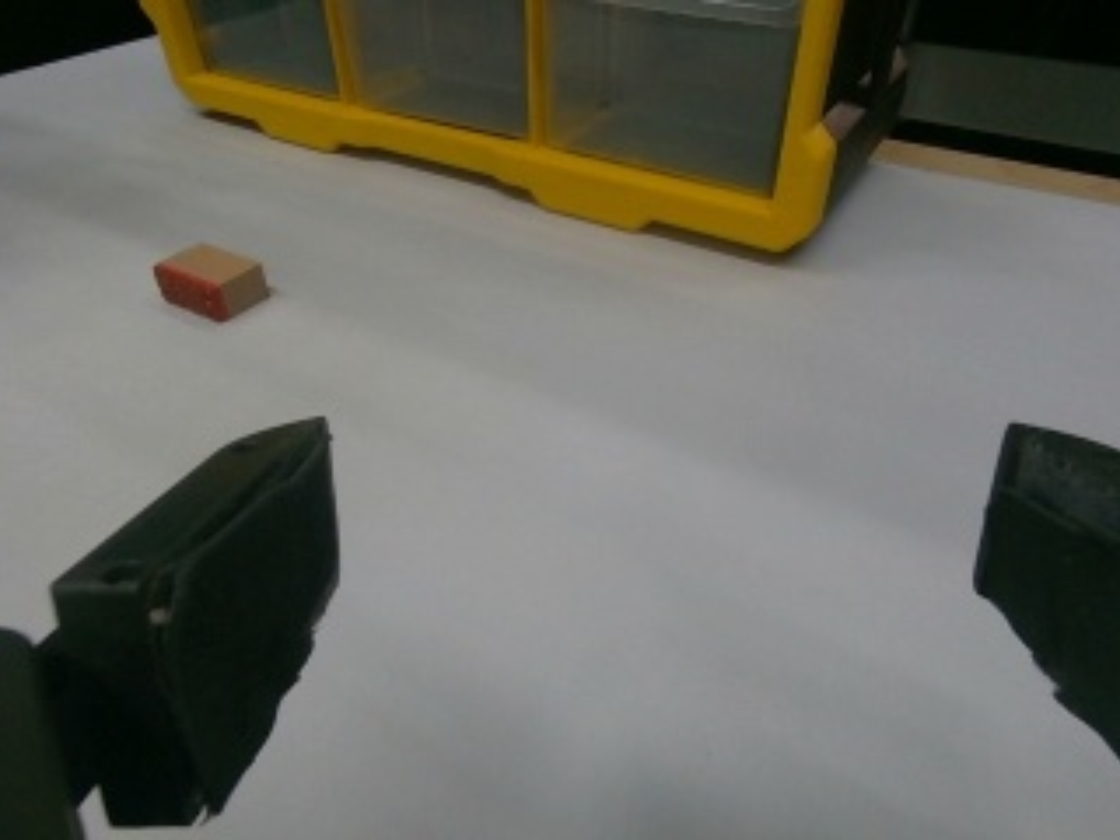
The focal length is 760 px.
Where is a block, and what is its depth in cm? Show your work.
Location: (211, 278)
Edge pixels: (155, 264), (265, 300)
Apparent span = √((265 − 155)² + (300 − 264)²) = 116 px
Actual span ≈ 4.2 cm
Depth = focal length × actual span / apparent span = 760 × 4.2 / 116 = 27.5 cm
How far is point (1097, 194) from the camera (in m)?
0.386
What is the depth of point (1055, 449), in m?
0.080
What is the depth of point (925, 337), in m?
0.281
